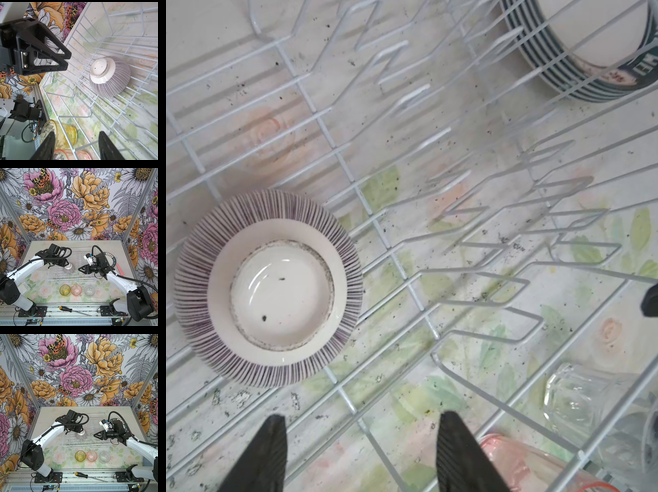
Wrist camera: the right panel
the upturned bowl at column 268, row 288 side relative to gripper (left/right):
Left
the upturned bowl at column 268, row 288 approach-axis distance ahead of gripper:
7.6 cm
